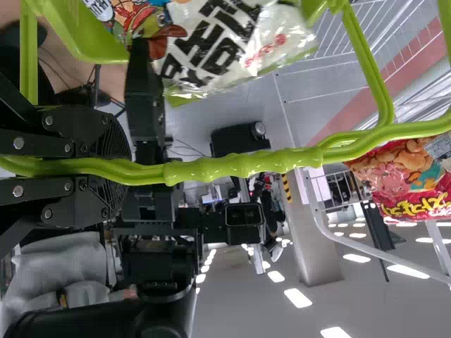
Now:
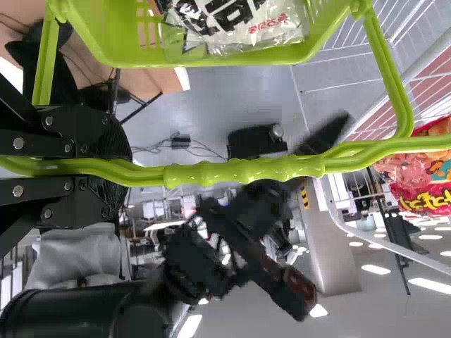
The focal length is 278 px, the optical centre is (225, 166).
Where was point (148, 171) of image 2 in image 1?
moved
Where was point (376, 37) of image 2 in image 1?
moved
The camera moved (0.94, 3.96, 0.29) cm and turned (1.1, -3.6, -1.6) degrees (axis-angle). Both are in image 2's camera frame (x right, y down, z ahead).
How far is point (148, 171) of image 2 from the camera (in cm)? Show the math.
Match in image 1: it moved, so can't triangulate
Depth ~ 16.5 cm
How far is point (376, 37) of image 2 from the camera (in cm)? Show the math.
Match in image 1: it moved, so can't triangulate
Depth ~ 22.5 cm
